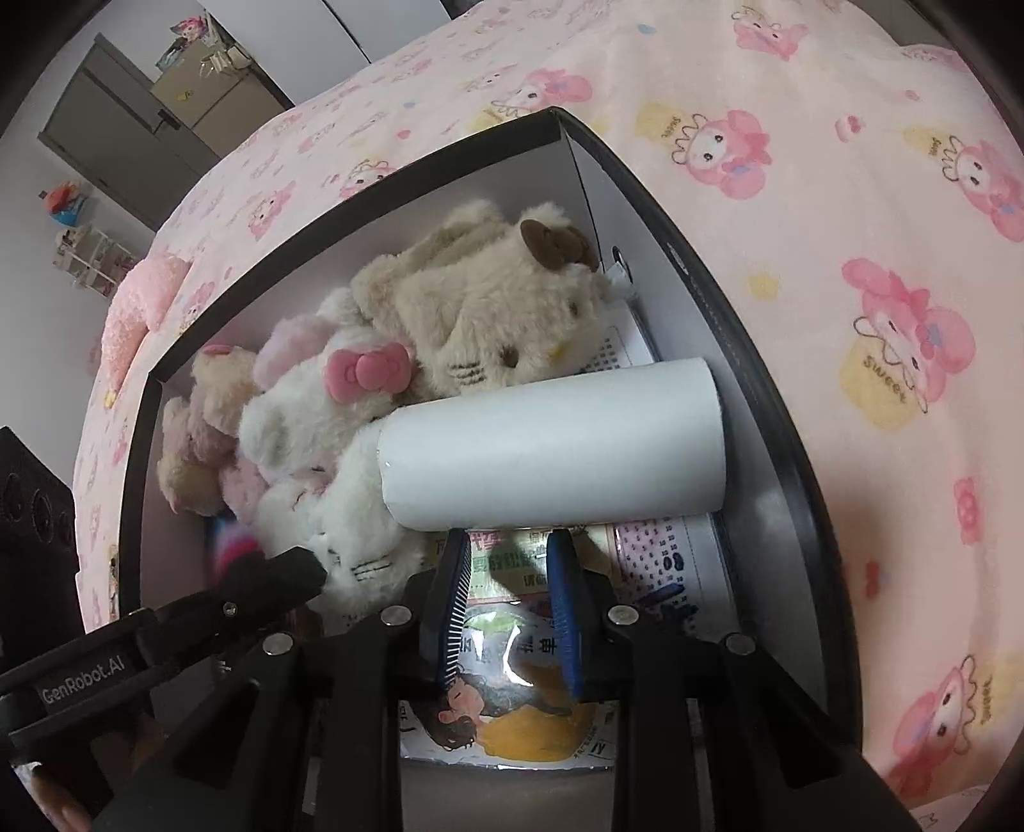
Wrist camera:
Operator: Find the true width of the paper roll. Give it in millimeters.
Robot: 41 mm
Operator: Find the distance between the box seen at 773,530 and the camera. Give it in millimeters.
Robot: 72 mm
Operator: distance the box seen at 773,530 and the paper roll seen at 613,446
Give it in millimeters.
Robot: 45 mm
